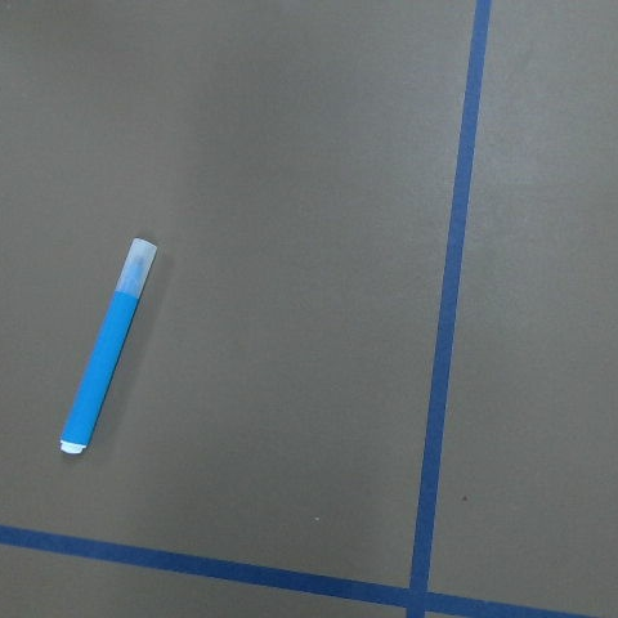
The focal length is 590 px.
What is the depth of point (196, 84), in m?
0.408
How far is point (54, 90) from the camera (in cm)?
41.1
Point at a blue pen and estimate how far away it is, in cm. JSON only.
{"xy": [76, 437], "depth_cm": 34.4}
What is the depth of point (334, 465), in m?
0.346
